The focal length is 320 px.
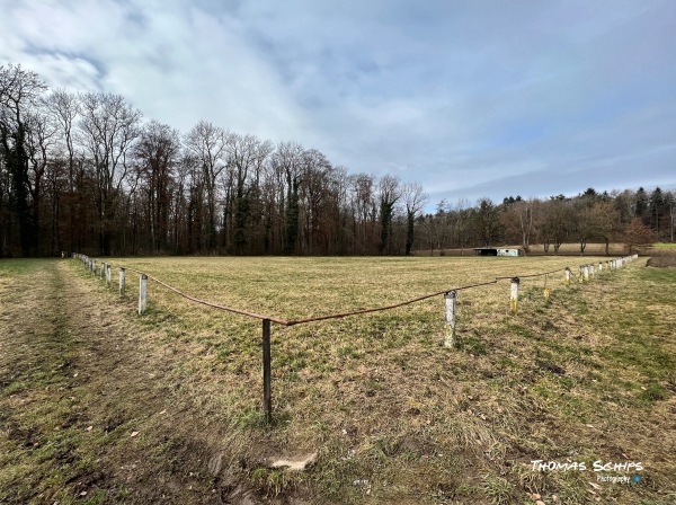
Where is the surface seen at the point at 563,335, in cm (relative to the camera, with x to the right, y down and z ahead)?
(505, 185, 716)

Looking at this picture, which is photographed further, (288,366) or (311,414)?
(288,366)

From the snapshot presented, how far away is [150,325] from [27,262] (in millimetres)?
32981

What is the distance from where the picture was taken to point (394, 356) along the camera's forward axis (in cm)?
559

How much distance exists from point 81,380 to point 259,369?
272 cm

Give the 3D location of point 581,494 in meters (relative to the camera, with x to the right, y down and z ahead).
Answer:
(2.04, 2.02, 2.68)

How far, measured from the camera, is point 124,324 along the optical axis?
801cm

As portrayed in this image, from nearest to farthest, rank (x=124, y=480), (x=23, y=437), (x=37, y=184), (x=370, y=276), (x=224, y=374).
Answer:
(x=124, y=480) → (x=23, y=437) → (x=224, y=374) → (x=370, y=276) → (x=37, y=184)

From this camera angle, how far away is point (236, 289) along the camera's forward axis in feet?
42.3

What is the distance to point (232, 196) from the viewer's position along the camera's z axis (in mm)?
54094

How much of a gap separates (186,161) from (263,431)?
2171 inches

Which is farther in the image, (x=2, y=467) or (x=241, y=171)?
(x=241, y=171)

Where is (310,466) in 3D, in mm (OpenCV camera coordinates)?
(-264, 2038, 3061)

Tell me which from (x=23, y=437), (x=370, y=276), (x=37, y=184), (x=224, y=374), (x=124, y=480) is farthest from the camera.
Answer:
(x=37, y=184)

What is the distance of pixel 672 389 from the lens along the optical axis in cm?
462

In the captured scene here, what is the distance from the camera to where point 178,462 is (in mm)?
3203

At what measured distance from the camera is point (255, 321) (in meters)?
7.55

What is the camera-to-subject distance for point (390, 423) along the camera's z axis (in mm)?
3676

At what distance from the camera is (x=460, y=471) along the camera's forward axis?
2.96 metres

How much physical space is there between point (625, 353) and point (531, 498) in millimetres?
5115

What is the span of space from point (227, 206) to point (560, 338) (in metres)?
53.0

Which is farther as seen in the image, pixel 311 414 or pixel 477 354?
pixel 477 354

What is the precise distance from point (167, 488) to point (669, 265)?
45.8m
